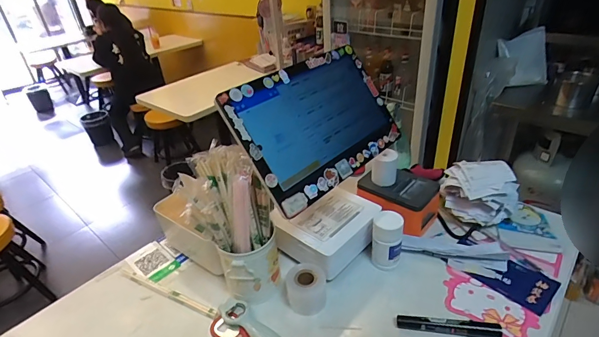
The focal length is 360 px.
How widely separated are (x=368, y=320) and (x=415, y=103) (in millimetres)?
1345

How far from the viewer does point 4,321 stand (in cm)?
172.4

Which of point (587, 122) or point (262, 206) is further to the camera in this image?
point (587, 122)

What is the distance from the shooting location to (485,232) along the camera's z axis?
2.172ft

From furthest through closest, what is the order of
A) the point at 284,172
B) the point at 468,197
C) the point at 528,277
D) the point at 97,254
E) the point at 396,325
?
the point at 97,254 > the point at 468,197 > the point at 528,277 > the point at 396,325 > the point at 284,172

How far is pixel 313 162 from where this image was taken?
0.502 meters

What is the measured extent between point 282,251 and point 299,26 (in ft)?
6.154

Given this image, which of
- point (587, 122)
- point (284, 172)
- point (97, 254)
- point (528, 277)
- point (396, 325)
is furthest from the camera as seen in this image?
point (97, 254)

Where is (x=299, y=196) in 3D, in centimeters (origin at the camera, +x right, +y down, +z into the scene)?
(0.0, 3.7, 47.8)

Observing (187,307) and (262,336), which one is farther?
(187,307)

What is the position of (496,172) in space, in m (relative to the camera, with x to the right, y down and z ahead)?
(0.365, 0.007, 0.662)

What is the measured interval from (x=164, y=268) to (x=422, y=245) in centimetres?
46.6

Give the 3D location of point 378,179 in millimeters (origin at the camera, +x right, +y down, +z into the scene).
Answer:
(152, 21, 692)

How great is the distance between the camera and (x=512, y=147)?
149.5cm

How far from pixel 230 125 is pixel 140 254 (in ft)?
1.250

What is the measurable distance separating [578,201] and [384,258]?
1301 mm

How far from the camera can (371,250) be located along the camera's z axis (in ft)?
2.051

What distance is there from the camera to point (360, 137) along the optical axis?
57.3cm

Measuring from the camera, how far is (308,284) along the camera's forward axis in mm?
545

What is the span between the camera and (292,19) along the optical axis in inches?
85.83

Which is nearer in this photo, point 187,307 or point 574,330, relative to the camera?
point 187,307

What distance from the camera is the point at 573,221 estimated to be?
1453 mm

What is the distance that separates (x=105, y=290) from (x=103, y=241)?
1.805m
